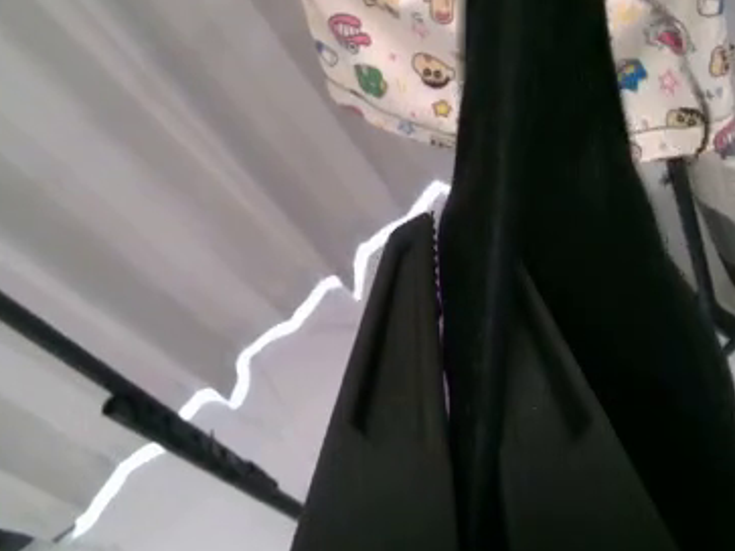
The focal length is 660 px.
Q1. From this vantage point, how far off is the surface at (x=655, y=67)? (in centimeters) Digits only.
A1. 71.0

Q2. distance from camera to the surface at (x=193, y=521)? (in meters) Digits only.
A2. 1.524

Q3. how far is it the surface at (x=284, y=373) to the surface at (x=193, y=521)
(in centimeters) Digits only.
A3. 39.6

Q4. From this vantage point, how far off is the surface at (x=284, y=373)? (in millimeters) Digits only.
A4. 1663

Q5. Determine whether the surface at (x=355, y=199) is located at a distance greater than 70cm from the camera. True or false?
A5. true

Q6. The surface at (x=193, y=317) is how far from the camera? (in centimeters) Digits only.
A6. 162.4

